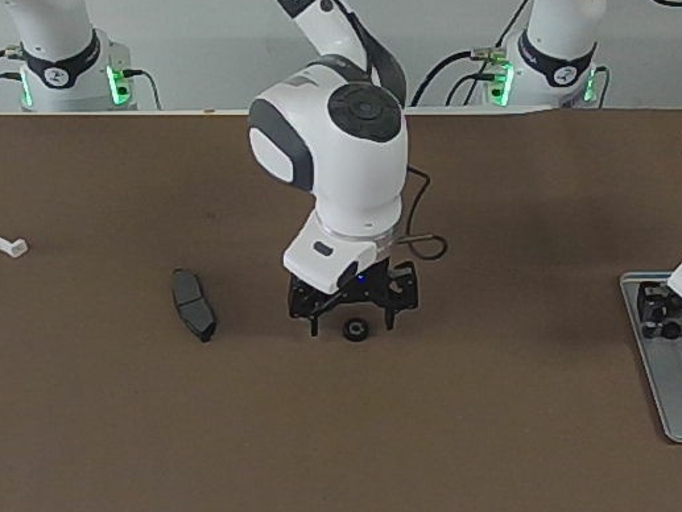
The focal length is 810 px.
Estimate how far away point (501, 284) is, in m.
1.067
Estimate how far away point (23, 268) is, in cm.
106.6
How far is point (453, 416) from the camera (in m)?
0.952
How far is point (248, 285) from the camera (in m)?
1.057
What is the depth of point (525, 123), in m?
1.242
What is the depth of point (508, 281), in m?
1.071
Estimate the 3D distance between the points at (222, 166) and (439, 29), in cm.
94.5
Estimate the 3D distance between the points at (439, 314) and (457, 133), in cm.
33.3
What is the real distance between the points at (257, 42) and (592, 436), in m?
1.306
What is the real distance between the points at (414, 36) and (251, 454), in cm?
130.2
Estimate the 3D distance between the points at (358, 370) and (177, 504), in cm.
26.4
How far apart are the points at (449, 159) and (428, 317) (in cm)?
28.9
